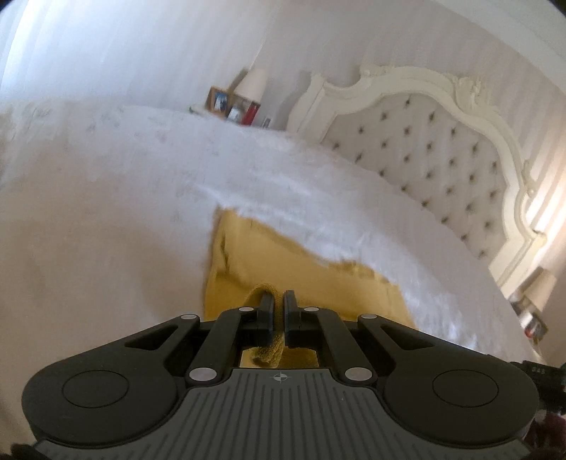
Depth-wise, which is further back, the spot at pixel 396,95 or the mustard-yellow garment @ 283,262?

the spot at pixel 396,95

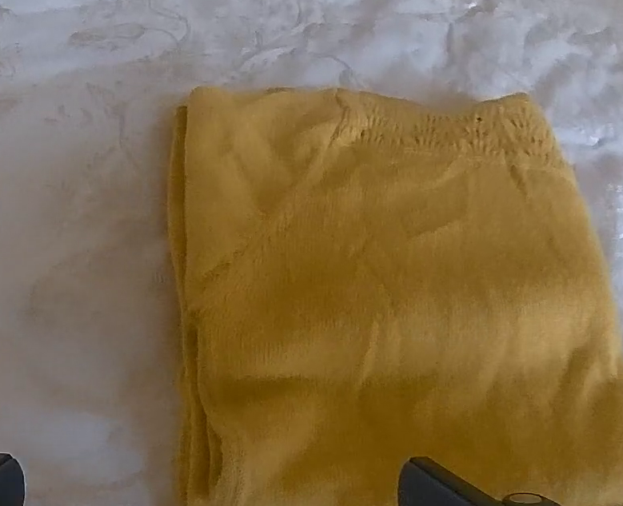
Depth-wise, which is further back, the spot at pixel 572,225 or the folded mustard-yellow knit garment @ 387,320?

the spot at pixel 572,225

